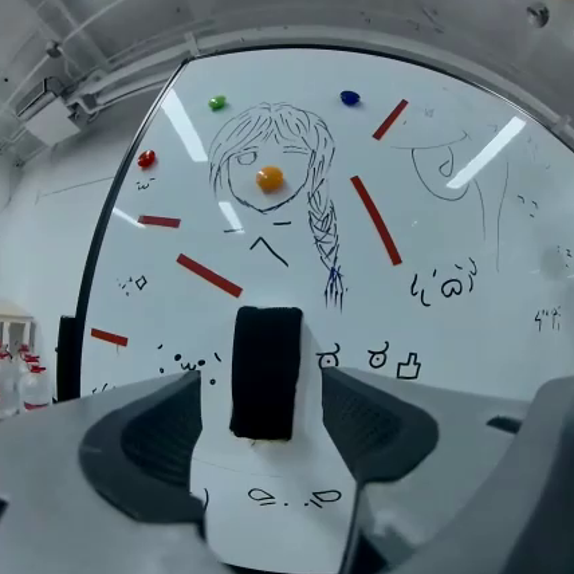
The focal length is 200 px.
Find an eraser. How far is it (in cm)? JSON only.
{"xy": [267, 372], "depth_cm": 14.6}
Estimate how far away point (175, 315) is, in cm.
19.5
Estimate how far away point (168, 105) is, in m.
0.276
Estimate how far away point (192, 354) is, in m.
0.185
